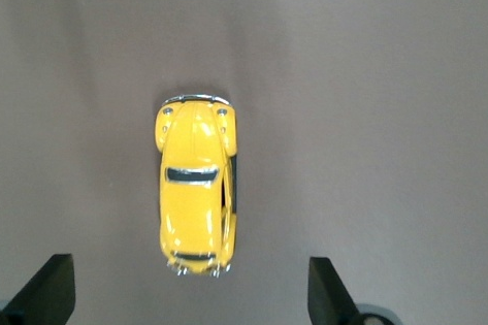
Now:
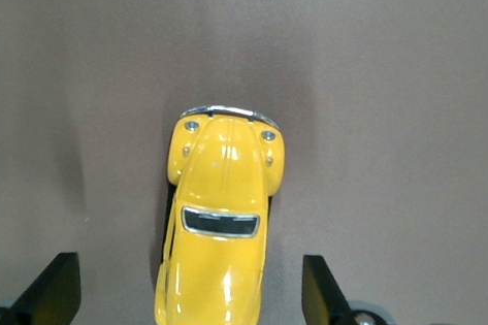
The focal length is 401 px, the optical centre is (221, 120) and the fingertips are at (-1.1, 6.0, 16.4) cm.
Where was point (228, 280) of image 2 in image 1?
[202, 215]
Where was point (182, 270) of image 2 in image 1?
[169, 211]
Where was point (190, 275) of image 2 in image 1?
[175, 214]
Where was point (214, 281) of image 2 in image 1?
[192, 216]
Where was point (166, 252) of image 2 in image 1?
[160, 199]
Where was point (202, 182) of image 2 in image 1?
[177, 149]
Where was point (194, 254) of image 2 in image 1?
[175, 199]
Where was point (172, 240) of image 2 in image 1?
[162, 191]
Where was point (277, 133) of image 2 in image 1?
[229, 109]
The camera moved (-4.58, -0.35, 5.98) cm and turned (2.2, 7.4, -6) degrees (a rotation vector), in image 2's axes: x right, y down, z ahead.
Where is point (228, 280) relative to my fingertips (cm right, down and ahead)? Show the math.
In image 1: (202, 215)
Lens distortion: small
Without the rotation = (202, 215) rotated by (-2.2, -7.4, 6) degrees = (138, 228)
Parallax in x = 138 - 228 = -90 px
Pixels from centre = 138 - 221 = -83 px
Depth = (focal length · move right - pixels from centre · move ahead) / parallax = (401 · (-4.58) - (-83) · 5.98) / (-90) = (-1836.58 - (-496.34)) / (-90) = -1340.24 / (-90) = 14.9 cm
Right of the camera = (x - centre x) · depth / focal length = (228 - 221) · 14.9 / 401 = 0.3 cm
Down from the camera = (y - centre y) · depth / focal length = (280 - 120) · 14.9 / 401 = 5.9 cm
From the fingertips = (right, down, depth) - fingertips = (0.3, 5.9, 14.9) - (-1.1, 6.0, 16.4) = (1.4, -0.1, -1.5) cm
Between the fingers? yes
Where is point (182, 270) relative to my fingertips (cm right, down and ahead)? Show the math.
In image 1: (169, 211)
Lens distortion: small
Without the rotation = (169, 211) rotated by (-2.2, -7.4, 6) degrees = (104, 221)
Parallax in x = 104 - 182 = -78 px
Pixels from centre = 104 - 221 = -117 px
Depth = (focal length · move right - pixels from centre · move ahead) / parallax = (401 · (-4.58) - (-117) · 5.98) / (-78) = (-1836.58 - (-699.66)) / (-78) = -1136.92 / (-78) = 14.6 cm
Right of the camera = (x - centre x) · depth / focal length = (182 - 221) · 14.6 / 401 = -1.4 cm
Down from the camera = (y - centre y) · depth / focal length = (270 - 120) · 14.6 / 401 = 5.5 cm
From the fingertips = (right, down, depth) - fingertips = (-1.4, 5.5, 14.6) - (-1.1, 6.0, 16.4) = (-0.3, -0.5, -1.8) cm
Between the fingers? yes
